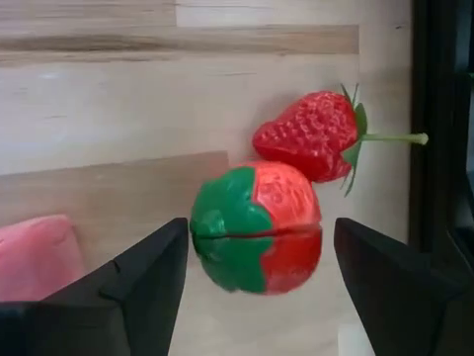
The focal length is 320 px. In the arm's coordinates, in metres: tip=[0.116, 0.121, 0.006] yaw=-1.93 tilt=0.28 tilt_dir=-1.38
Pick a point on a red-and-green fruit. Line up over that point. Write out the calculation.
Red-and-green fruit: pixel (256, 242)
Going straight down, the gripper lands at: (269, 231)
Offset right in the picture ~ -0.010 m
Offset up in the picture ~ 0.005 m, after correcting for the viewing angle (in raw pixels, the point is below the landing spot)
Picture right, in the arm's axes = (cos(yaw), sin(yaw)) = (cos(-1.93), sin(-1.93)) = (-0.352, -0.936)
Picture up, in the arm's axes = (-sin(yaw), cos(yaw)) = (0.936, -0.352)
Move = offset right * picture right + offset up * picture up = -0.010 * (-0.352, -0.936) + 0.005 * (0.936, -0.352) = (0.008, 0.008) m
New position = tip + move = (0.116, 0.121) + (0.008, 0.008) = (0.124, 0.129) m
Distance to move = sqrt(0.008**2 + 0.008**2) = 0.011 m
Lined up before moving (within 0.02 m)? 0.011 < 0.02, so yes
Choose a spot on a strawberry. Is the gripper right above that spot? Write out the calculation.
Strawberry: pixel (310, 138)
Going straight down, the gripper lands at: (269, 231)
Offset right in the picture ~ 0.013 m
Offset up in the picture ~ 0.031 m
Picture right, in the arm's axes = (cos(yaw), sin(yaw)) = (cos(-1.93), sin(-1.93)) = (-0.352, -0.936)
Picture up, in the arm's axes = (-sin(yaw), cos(yaw)) = (0.936, -0.352)
Move = offset right * picture right + offset up * picture up = 0.013 * (-0.352, -0.936) + 0.031 * (0.936, -0.352) = (0.024, -0.023) m
New position = tip + move = (0.116, 0.121) + (0.024, -0.023) = (0.140, 0.098) m
Distance to move = sqrt(0.024**2 + (-0.023)**2) = 0.033 m
Lined up (within 0.02 m)? 0.033 >= 0.02, so no
